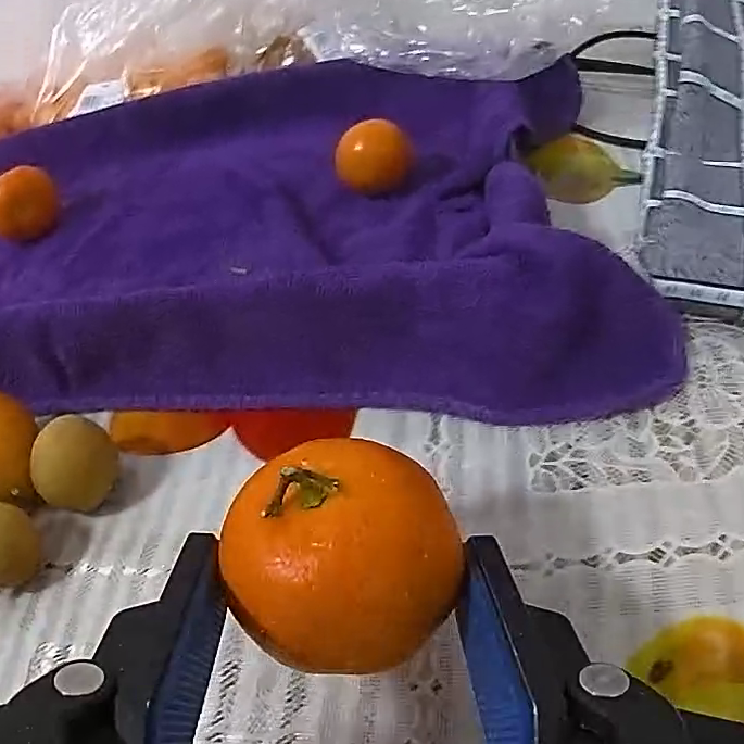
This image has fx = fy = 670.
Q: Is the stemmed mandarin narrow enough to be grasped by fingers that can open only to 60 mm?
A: yes
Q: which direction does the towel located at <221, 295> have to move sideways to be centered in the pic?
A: right
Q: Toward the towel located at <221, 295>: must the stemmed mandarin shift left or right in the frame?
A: left
